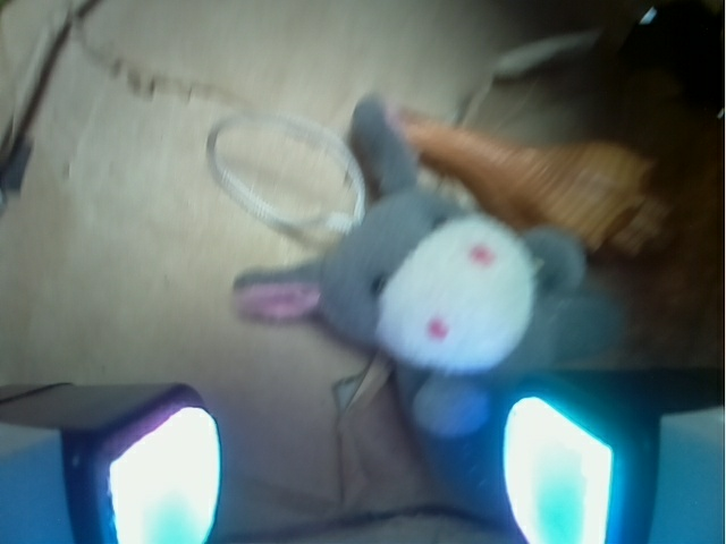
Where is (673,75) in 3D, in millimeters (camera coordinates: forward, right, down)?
(93, 92, -57)

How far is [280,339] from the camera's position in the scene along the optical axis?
9.5 cm

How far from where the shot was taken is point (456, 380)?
0.231 ft

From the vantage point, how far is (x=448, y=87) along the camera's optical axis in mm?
106

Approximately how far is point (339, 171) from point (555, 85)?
0.07 metres

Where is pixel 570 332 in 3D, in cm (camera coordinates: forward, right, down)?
(8.0, 4.9, 1.2)

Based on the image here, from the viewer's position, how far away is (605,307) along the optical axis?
83mm

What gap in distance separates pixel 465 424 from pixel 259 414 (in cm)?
5.0

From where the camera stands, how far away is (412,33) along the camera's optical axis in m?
0.10

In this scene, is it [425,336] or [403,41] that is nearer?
[425,336]

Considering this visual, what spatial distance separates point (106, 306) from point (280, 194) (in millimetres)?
50

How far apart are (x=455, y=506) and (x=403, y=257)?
0.249 feet

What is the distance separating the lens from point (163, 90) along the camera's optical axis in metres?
0.09

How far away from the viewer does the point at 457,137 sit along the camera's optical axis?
9.5 centimetres

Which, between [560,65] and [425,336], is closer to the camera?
[425,336]

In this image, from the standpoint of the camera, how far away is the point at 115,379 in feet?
0.28

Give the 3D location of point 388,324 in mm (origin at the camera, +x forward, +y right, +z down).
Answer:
(72, 8, 9)

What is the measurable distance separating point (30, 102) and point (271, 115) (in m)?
0.06

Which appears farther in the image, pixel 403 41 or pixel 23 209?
pixel 403 41

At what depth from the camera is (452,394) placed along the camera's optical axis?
71mm
